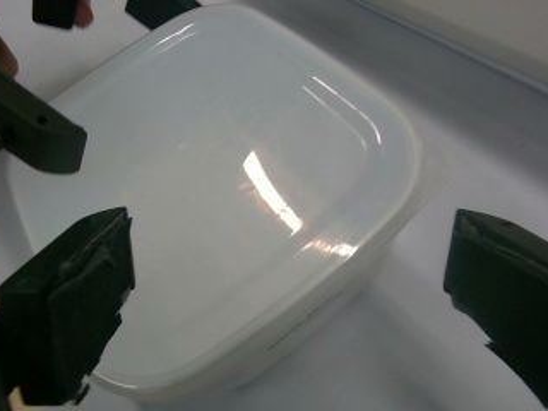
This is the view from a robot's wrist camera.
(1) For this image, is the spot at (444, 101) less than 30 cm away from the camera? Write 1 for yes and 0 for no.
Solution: 1
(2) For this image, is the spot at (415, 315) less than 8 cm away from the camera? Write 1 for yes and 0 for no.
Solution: 0
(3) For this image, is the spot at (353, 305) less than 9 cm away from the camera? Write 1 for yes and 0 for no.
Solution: 0
